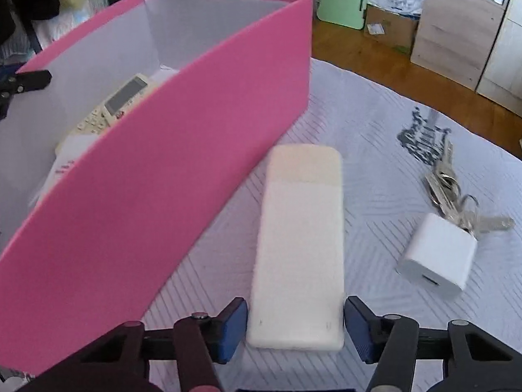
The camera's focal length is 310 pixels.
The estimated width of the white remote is 0.044 m.
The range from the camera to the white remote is 0.153 m.
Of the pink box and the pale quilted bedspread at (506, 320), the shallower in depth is the pink box.
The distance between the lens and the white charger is 0.177 m.
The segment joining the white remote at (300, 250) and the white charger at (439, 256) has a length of 0.091 m.
